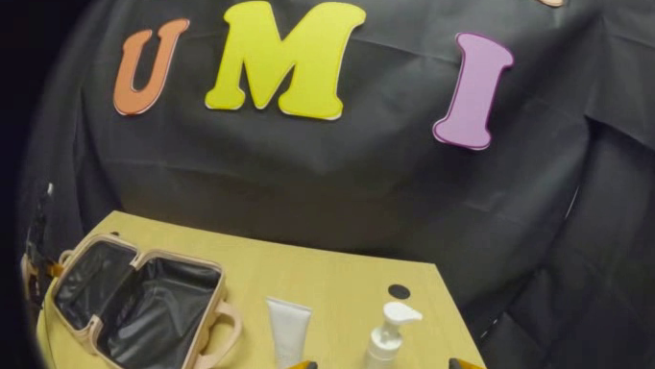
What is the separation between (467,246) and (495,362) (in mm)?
585

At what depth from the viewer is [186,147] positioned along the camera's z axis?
2.531ft

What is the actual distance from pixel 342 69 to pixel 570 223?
0.829 meters

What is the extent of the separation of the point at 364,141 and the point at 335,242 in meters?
0.315

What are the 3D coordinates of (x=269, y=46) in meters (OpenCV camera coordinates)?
(-0.151, -0.385, 0.693)

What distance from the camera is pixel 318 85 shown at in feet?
2.338

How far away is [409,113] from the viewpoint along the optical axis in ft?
2.336

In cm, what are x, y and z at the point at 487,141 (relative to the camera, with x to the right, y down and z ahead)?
(39.1, -14.1, 72.1)

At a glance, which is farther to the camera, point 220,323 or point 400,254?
point 400,254

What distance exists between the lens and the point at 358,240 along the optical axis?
837mm

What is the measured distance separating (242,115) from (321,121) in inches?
7.62

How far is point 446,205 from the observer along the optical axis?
794 millimetres

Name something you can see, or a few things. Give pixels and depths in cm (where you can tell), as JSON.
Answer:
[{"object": "white tube", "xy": [288, 329]}, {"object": "white pump bottle", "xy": [382, 347], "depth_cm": 35.1}]

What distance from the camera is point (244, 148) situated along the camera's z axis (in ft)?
2.511

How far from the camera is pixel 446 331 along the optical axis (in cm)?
56.9

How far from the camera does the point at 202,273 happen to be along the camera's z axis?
1.831 ft
